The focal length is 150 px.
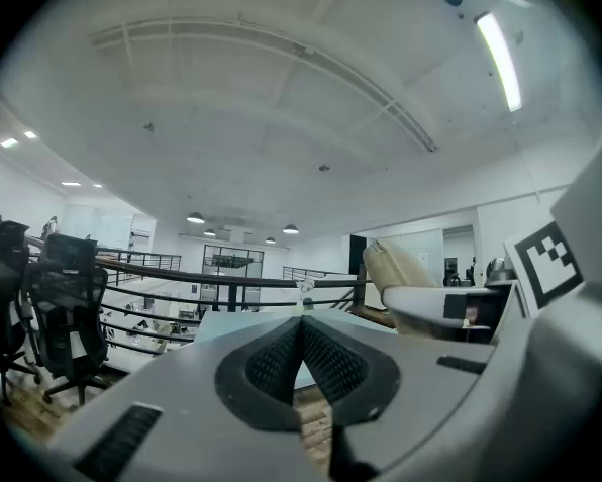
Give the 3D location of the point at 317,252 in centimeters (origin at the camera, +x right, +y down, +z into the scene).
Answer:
(66.8, 44.8, 605.6)

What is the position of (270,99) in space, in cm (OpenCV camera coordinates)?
(-46.7, -220.7, 182.8)

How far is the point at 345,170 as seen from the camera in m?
3.421

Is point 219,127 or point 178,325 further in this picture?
point 178,325

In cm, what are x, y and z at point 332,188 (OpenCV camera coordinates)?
(91.3, -150.0, 417.1)

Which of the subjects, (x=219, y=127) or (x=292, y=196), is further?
(x=292, y=196)

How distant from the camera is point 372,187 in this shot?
11.167ft

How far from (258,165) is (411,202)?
137.40 inches

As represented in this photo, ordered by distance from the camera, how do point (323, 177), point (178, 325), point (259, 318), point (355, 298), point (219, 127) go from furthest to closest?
point (178, 325) → point (323, 177) → point (219, 127) → point (355, 298) → point (259, 318)

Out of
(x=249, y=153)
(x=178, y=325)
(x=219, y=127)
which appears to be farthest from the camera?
(x=178, y=325)

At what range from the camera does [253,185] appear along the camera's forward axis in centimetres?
411.8

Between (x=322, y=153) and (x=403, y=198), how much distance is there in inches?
76.64

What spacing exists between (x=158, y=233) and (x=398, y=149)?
7650mm

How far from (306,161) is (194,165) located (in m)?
2.787

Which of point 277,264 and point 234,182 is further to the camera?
point 277,264

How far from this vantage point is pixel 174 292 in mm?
5870

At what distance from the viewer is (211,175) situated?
354.1 centimetres

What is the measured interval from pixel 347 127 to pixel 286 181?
2121mm

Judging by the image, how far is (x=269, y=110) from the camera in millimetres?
2025

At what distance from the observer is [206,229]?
6.201 m

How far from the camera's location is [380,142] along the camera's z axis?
250.1cm

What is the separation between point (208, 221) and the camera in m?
5.909

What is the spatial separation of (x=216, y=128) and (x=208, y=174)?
61.00 inches
